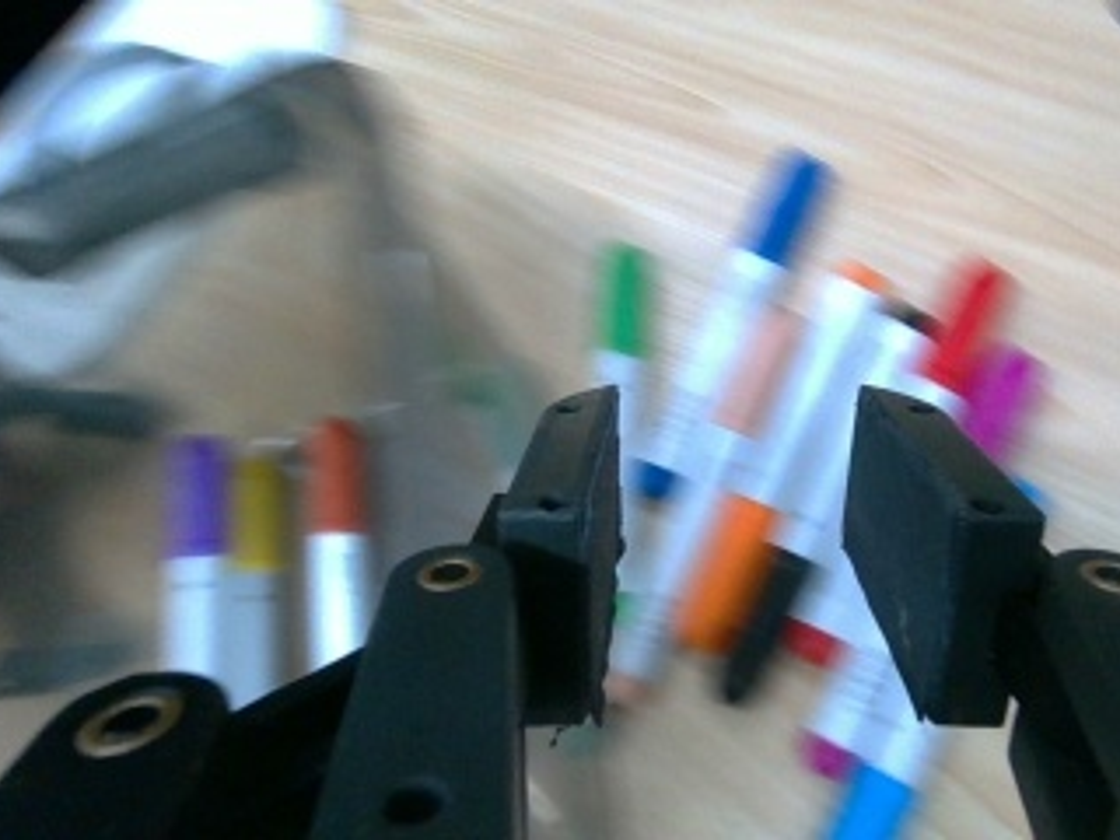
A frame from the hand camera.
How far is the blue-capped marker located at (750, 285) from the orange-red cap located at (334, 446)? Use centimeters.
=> About 16.8 cm apart.
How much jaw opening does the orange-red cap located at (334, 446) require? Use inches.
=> The orange-red cap located at (334, 446): about 0.8 in.
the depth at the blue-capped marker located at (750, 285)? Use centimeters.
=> Maybe 26.0 cm.
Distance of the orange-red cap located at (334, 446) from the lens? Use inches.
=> Looks like 11.4 in.
